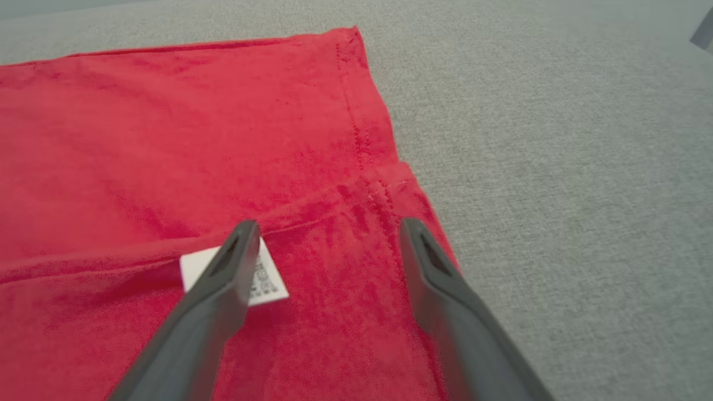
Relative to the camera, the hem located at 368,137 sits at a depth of 17.4 cm.
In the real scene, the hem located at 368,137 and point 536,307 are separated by 9.9 cm, point to point.
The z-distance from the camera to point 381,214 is 13.9 cm.
